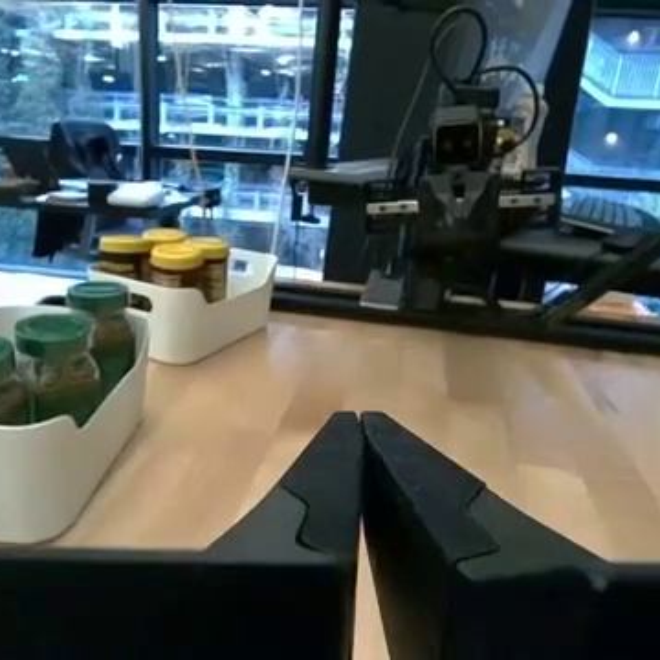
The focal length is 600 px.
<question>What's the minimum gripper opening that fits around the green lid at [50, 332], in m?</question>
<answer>About 0.041m</answer>
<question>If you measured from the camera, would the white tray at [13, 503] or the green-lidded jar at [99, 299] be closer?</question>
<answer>The white tray</answer>
